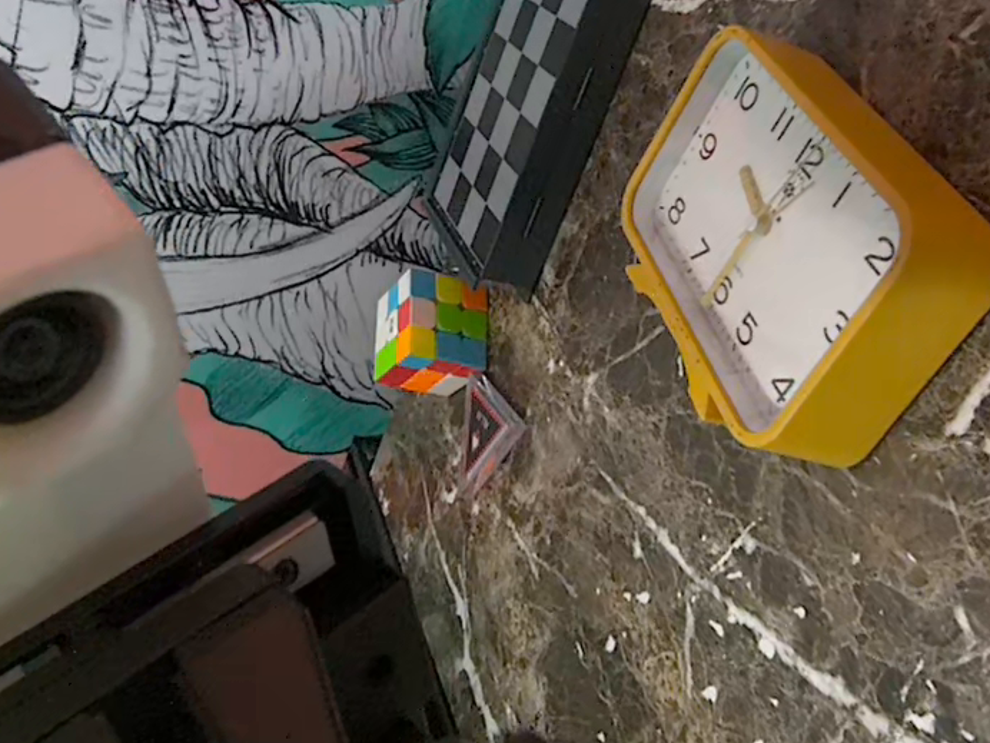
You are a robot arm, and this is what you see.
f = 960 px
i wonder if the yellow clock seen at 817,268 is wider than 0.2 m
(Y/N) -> N
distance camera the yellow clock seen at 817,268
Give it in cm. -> 33 cm
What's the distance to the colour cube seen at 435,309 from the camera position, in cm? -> 60 cm
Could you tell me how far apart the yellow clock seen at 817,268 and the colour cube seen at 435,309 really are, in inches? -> 12 in
